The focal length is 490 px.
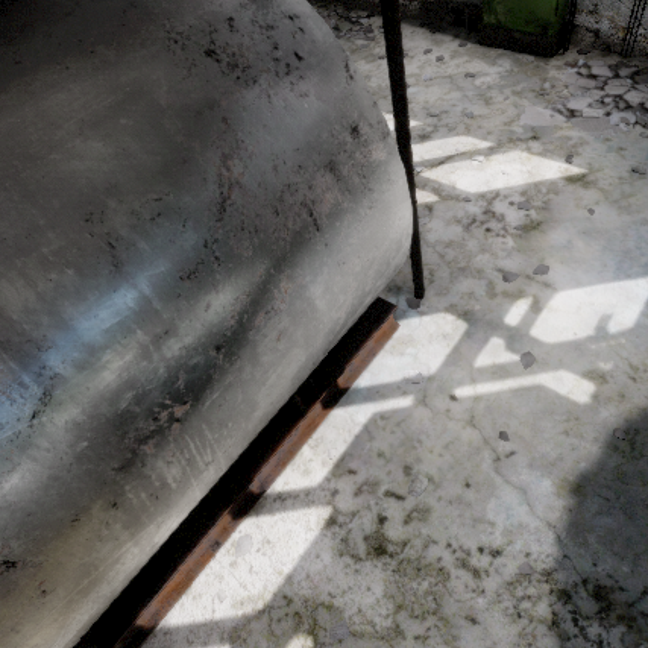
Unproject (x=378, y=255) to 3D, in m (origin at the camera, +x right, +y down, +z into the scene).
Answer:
(0.43, -0.52, 3.64)

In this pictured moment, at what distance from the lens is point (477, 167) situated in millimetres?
6610

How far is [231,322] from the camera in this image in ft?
9.24

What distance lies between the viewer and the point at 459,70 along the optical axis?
8140 mm

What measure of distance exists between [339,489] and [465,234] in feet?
11.2

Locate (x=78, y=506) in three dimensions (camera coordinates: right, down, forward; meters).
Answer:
(-1.18, 0.88, 2.53)

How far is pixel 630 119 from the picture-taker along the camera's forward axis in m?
6.49

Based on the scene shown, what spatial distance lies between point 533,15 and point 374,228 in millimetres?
6751

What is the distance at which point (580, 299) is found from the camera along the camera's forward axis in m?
5.04

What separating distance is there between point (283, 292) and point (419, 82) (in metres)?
6.81

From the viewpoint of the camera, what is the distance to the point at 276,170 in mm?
2807

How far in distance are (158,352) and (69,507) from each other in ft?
2.73

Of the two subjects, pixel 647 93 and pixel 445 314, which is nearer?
pixel 445 314

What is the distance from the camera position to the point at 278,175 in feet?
9.23

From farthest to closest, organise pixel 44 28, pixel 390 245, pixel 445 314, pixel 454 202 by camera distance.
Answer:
pixel 454 202, pixel 445 314, pixel 390 245, pixel 44 28

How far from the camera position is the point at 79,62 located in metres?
2.48

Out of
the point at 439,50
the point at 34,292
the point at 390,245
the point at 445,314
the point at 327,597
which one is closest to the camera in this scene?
the point at 34,292

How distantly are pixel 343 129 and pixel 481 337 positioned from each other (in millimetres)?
2911

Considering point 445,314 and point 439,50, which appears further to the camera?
point 439,50

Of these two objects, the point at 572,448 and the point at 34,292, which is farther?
the point at 572,448

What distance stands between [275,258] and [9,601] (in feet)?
6.88

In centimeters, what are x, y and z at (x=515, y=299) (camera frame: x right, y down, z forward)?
(215, -27, 523)

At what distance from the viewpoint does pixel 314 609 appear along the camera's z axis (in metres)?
4.01
